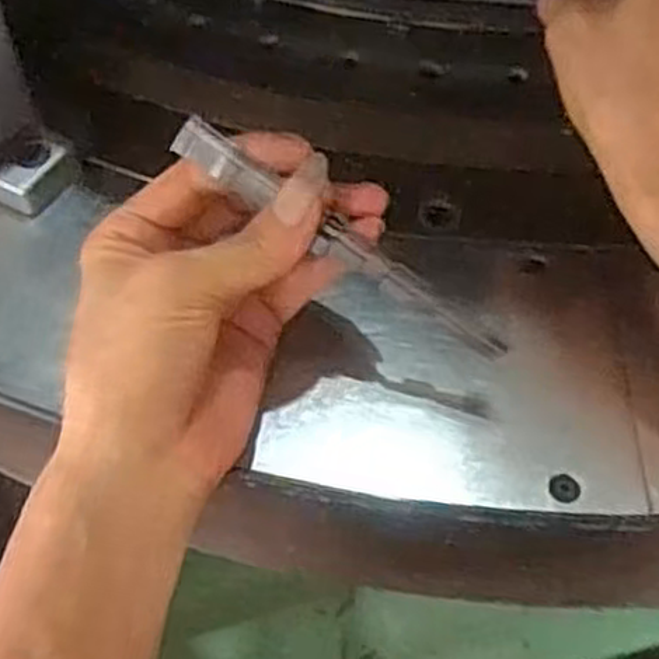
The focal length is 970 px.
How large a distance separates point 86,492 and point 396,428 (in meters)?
0.119

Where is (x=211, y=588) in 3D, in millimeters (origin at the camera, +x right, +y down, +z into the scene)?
(-150, 326, 1268)

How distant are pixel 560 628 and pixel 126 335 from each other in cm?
105.4

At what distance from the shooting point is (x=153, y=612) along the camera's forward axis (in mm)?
340

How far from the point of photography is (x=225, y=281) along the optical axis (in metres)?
0.325

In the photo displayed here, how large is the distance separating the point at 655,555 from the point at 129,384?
0.731 ft

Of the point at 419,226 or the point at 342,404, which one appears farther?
the point at 419,226

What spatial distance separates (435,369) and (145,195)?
131 millimetres

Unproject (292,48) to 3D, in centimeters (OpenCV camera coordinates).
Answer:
(-1.9, -14.2, 48.0)

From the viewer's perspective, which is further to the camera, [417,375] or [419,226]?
[419,226]

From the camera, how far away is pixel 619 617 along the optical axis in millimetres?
1209

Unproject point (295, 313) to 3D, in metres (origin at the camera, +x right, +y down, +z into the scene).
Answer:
(-0.013, -0.007, 0.372)

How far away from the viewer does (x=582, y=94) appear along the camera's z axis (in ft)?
1.125

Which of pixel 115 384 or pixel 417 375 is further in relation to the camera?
pixel 417 375

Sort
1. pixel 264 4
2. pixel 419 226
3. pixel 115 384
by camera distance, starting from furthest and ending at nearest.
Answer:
pixel 264 4, pixel 419 226, pixel 115 384

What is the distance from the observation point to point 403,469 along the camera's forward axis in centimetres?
36.8

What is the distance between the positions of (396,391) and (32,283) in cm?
17.1

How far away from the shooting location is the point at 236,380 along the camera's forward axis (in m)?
0.352

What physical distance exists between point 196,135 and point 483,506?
17.0 cm

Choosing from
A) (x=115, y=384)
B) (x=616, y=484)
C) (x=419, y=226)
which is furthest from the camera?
(x=419, y=226)

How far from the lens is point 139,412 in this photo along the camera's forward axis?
321 millimetres

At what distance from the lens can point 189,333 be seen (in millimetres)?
320

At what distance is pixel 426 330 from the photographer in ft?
1.273
